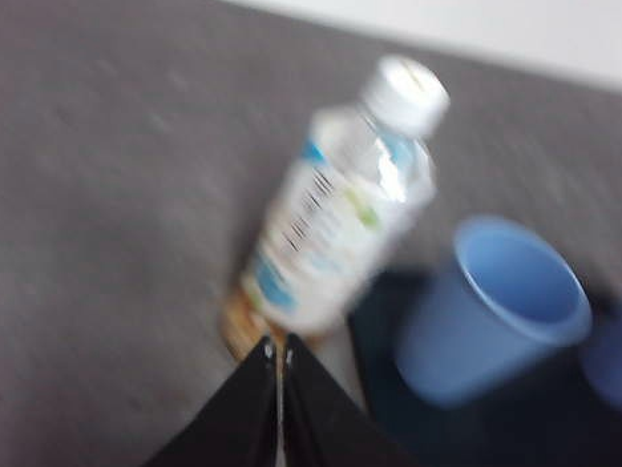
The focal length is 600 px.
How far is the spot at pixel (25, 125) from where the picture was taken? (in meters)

Roughly 0.450 meters.

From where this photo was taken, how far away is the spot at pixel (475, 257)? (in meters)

Estimated at 0.394 meters.

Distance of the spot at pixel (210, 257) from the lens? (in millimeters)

The spot at pixel (210, 257) sits about 430 millimeters away.

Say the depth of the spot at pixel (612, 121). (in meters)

Around 0.820 meters.

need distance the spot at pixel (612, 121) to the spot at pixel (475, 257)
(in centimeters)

54.2 centimeters or so.

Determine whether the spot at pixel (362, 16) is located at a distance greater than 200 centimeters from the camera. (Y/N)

N

